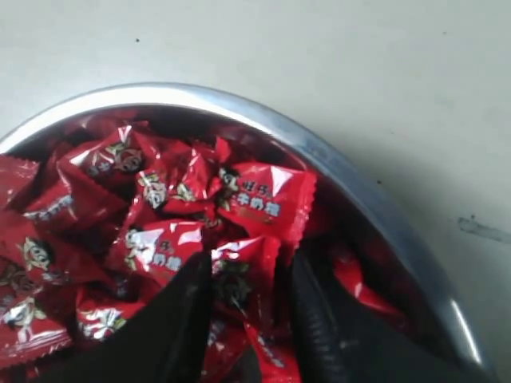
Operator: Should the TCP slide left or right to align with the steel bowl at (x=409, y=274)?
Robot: I'd say right.
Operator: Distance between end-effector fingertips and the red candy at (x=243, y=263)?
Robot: About 5 mm straight-line.
